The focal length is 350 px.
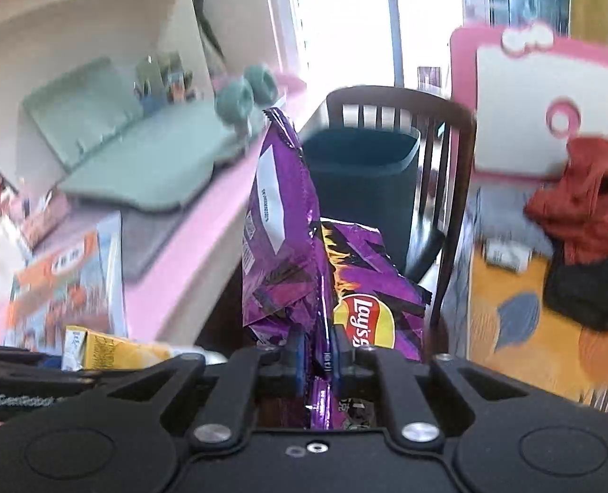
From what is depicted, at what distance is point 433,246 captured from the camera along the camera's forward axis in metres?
0.833

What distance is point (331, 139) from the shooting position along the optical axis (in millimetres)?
732

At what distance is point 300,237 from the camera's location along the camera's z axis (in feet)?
0.476

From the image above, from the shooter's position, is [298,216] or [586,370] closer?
[298,216]

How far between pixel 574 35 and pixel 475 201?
0.616 m

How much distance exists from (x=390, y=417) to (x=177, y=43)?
3.848 ft

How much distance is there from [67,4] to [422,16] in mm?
2297

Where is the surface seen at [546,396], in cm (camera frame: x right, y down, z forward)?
(5.3, 3.3, 5.8)

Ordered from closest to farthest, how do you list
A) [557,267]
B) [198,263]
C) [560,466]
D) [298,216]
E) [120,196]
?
[560,466], [298,216], [198,263], [120,196], [557,267]

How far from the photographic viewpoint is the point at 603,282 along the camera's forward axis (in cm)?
58.6

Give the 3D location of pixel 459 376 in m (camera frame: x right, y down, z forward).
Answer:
(0.037, 0.032, 0.075)

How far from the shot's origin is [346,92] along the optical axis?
2.929 feet

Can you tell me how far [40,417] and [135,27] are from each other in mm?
1170

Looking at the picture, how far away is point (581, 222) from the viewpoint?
0.621m

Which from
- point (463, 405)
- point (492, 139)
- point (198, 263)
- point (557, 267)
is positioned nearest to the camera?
point (463, 405)

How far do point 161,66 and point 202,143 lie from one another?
497mm

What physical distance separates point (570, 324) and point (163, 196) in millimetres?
841

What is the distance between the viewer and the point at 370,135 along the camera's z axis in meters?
0.713

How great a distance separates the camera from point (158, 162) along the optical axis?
24.09 inches

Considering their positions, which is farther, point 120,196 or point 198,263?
point 120,196

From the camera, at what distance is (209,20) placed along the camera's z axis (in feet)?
3.143

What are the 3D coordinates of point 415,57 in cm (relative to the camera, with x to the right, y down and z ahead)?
(82.5, -142.4, 226.7)
